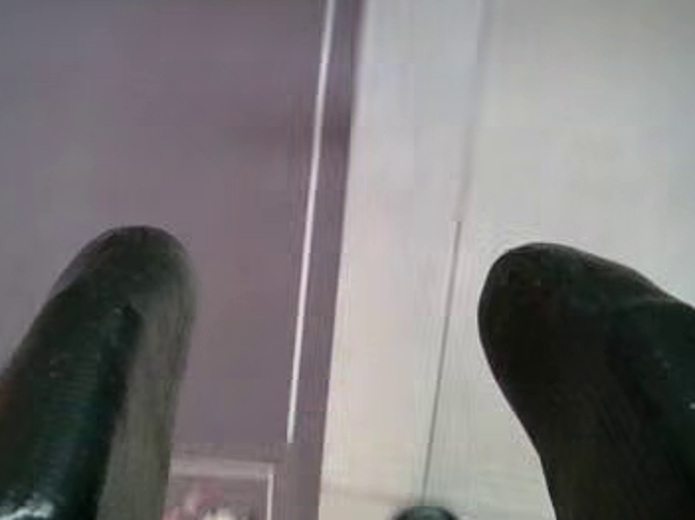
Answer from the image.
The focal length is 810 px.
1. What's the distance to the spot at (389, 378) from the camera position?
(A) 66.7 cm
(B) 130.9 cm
A
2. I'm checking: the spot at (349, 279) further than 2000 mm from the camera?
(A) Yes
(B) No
B
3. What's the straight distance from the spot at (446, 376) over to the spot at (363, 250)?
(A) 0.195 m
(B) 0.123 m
B
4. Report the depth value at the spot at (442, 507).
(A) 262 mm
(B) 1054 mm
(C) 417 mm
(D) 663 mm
D
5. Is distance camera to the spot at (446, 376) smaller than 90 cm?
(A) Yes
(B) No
A
